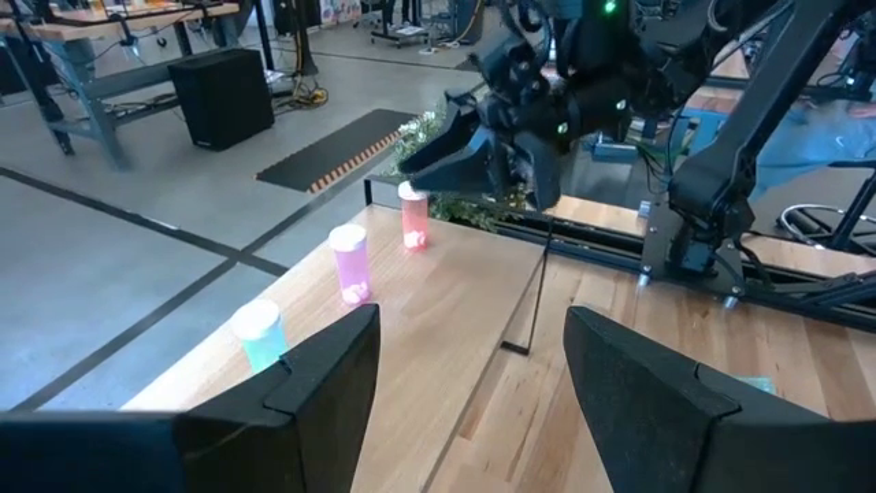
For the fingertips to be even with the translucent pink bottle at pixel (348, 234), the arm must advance 219 millimetres.
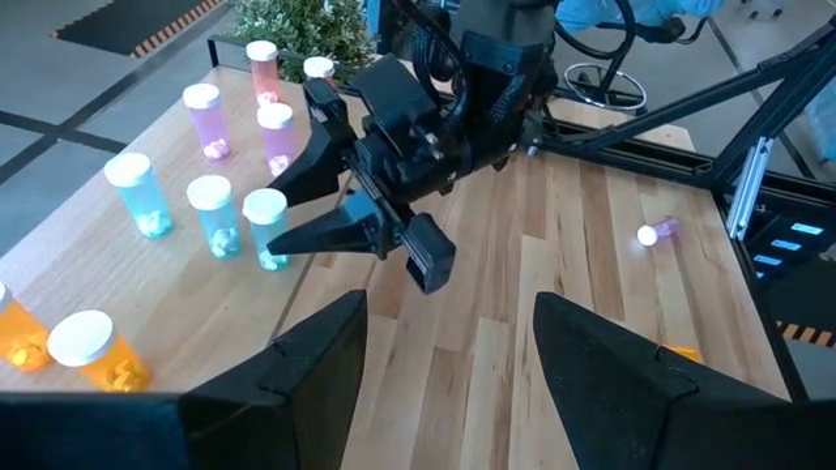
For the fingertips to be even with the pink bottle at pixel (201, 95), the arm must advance 264 millimetres.
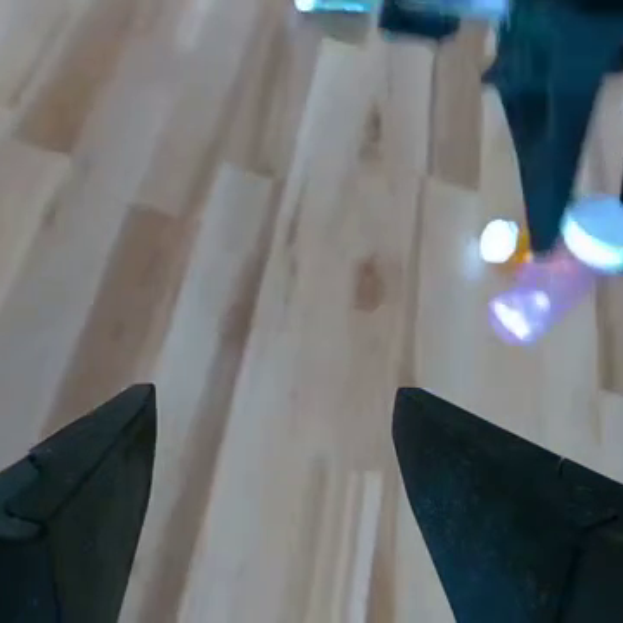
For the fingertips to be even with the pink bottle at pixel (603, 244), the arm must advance 112 millimetres.
